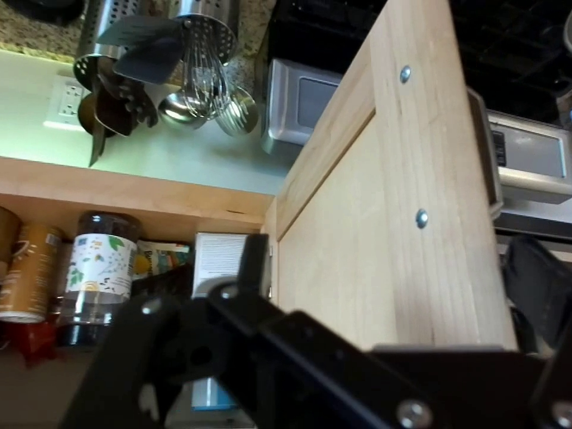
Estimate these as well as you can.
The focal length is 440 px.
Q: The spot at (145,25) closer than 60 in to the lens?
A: yes
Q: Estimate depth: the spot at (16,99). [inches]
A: 32.6 in
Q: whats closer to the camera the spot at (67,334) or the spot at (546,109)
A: the spot at (67,334)
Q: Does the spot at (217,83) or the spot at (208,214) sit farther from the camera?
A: the spot at (217,83)
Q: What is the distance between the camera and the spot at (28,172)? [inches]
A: 18.7 in
